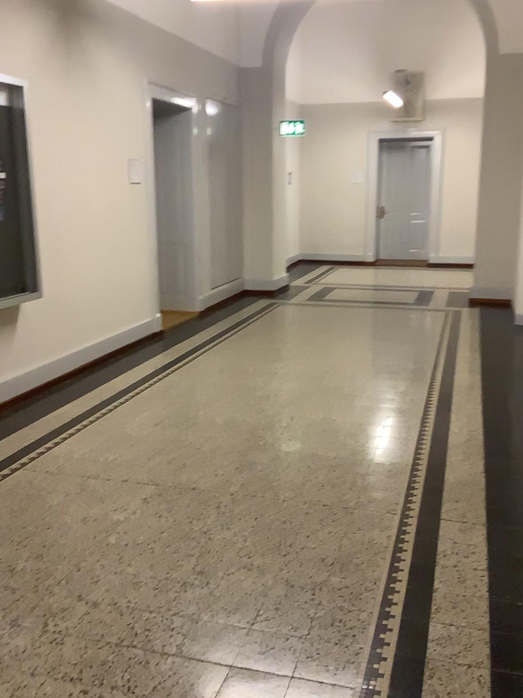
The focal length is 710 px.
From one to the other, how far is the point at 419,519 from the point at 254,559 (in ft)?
2.69

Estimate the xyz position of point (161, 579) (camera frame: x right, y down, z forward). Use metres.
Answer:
(-0.39, 0.89, 2.78)

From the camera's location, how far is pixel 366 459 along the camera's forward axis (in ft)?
12.8

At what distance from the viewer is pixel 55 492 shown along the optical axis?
3540 millimetres

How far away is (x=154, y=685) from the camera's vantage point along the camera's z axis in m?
2.21

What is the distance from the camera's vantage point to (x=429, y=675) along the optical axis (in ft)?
7.33

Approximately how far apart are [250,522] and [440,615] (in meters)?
0.98

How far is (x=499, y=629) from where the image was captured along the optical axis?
2.46m

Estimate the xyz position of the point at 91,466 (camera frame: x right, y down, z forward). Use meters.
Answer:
(-0.91, 0.63, 3.85)

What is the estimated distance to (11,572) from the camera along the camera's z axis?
2.84m

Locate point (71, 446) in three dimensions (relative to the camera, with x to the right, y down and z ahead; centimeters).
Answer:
(-109, 56, 412)

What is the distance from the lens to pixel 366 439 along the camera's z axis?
419cm

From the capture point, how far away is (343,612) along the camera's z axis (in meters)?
2.56

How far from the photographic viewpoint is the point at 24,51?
4694 millimetres
